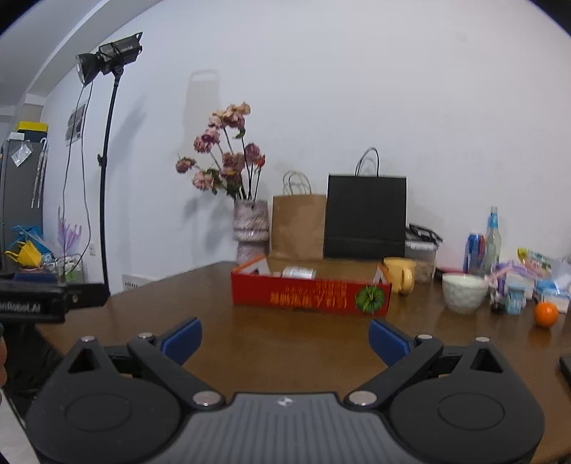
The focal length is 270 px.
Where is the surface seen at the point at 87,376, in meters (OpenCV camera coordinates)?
(-0.055, 0.033, 0.052)

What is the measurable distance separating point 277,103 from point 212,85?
370 millimetres

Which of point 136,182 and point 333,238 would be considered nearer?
point 333,238

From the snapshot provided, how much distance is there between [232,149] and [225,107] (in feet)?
0.709

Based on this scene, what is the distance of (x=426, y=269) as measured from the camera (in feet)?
2.474

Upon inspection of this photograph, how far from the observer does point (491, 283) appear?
574 mm

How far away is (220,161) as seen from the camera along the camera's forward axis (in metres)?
1.043

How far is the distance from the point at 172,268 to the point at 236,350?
997 millimetres

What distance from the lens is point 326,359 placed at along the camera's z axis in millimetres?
347

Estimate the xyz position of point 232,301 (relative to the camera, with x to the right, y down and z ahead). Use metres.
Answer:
(-0.116, 0.096, 0.566)

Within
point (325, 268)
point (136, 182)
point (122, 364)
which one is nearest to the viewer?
point (122, 364)

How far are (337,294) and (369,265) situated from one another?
0.758ft

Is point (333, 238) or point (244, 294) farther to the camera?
point (333, 238)

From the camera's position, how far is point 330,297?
50.8 cm

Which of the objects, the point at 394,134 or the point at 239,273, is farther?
the point at 394,134

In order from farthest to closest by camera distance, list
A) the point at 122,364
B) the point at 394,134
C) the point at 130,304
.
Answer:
the point at 394,134 → the point at 130,304 → the point at 122,364

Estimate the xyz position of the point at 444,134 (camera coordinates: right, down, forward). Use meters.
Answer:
(0.555, -0.435, 0.744)

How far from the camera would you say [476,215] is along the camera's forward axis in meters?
0.752

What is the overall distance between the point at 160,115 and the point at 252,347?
131.1cm

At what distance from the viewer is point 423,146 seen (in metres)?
0.782

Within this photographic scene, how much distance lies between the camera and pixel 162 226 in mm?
1212

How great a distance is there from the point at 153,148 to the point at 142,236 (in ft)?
1.534

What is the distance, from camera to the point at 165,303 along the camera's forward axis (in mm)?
540
